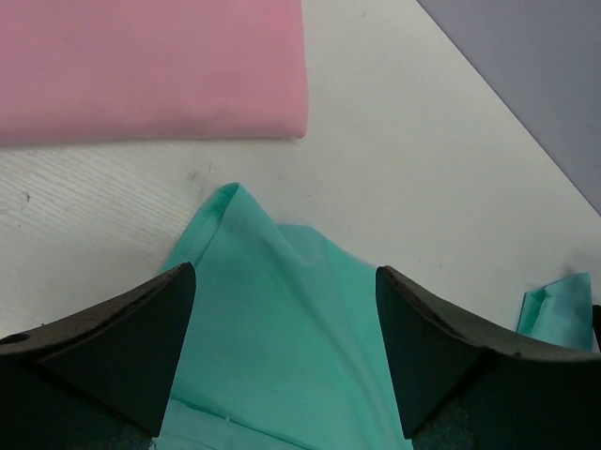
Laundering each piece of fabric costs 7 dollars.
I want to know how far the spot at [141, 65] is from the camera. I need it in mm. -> 195
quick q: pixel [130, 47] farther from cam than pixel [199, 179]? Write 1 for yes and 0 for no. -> 0
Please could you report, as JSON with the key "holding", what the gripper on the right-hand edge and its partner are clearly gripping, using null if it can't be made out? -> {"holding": null}
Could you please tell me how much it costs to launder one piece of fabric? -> It costs 7 dollars to launder one piece of fabric.
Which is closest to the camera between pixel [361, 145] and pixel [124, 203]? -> pixel [124, 203]
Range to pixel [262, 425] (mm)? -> 250
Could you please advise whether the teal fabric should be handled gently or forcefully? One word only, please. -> Gently
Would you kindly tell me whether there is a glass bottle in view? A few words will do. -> No, there isn't.
